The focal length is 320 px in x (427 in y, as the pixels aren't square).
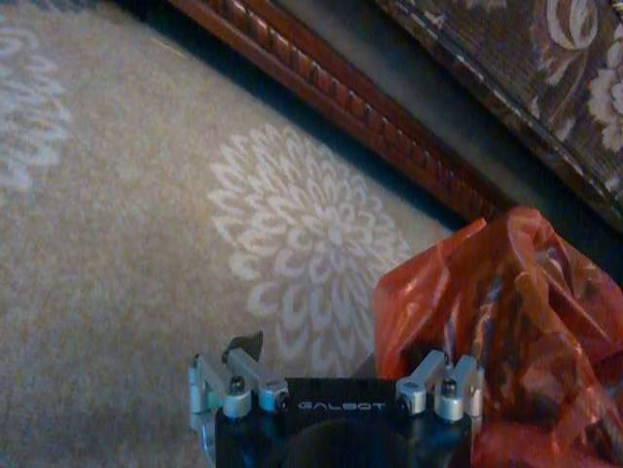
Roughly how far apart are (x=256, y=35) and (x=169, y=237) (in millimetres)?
299

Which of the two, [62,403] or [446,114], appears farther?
[446,114]

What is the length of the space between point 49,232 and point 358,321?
384 millimetres

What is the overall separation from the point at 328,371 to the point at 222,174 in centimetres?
26.3

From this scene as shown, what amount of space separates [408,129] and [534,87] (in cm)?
21.3

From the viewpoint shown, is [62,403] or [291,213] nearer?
[62,403]

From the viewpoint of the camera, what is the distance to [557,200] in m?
0.786

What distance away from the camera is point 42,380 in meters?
0.245

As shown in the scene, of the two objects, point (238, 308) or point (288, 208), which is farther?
point (288, 208)

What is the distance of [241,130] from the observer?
0.557m

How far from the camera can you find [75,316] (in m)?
0.278

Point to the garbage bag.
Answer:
[506,323]

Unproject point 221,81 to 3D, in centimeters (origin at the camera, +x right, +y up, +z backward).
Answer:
(-17.7, 22.0, -59.3)

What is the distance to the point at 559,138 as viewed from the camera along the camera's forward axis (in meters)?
0.569

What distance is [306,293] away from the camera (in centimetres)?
45.1

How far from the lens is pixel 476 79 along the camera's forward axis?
20.24 inches

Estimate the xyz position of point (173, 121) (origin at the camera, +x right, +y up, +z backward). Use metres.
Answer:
(-0.213, 0.131, -0.473)

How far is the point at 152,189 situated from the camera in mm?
391
